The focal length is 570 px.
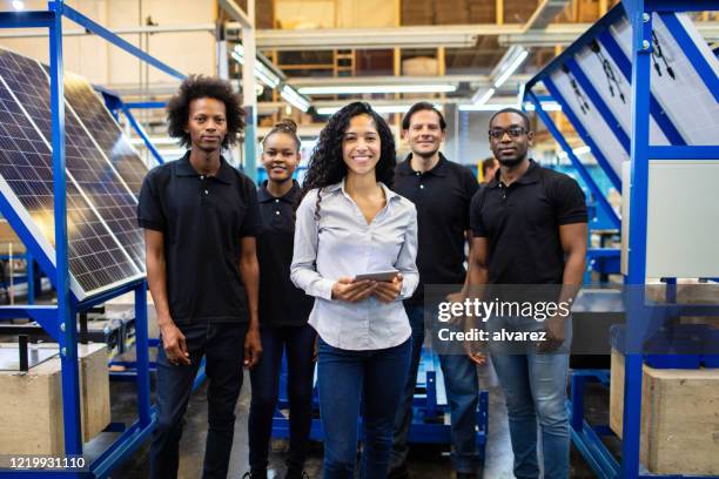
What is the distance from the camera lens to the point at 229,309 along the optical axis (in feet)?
7.70

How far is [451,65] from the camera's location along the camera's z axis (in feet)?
36.4

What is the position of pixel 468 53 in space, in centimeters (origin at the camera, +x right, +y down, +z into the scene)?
(195, -335, 1027)

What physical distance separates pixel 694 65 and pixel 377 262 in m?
1.63

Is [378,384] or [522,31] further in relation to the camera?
[522,31]

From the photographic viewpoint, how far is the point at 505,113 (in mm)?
2471

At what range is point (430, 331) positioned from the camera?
2.92 m

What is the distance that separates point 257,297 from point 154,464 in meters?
0.79

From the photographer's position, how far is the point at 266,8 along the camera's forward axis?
24.9 ft

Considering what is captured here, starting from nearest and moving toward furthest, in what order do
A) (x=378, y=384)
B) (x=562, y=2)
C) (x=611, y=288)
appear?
(x=378, y=384), (x=611, y=288), (x=562, y=2)

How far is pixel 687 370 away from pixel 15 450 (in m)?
3.00

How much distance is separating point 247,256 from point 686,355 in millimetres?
1988

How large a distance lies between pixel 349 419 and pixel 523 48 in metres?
4.98

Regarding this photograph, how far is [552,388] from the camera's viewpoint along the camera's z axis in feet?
7.68

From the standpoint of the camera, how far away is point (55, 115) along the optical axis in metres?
2.30

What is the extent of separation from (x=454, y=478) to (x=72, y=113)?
3136mm

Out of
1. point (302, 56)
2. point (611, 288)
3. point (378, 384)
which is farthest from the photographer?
point (302, 56)

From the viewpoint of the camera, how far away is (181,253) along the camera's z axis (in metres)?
2.29

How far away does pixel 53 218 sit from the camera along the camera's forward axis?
8.56 ft

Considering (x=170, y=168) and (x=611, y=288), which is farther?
(x=611, y=288)

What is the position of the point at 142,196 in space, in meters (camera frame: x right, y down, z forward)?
(-0.86, -0.17, 2.27)

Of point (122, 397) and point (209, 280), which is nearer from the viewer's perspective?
point (209, 280)

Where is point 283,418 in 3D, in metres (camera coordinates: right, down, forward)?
(-0.45, 1.06, 3.37)
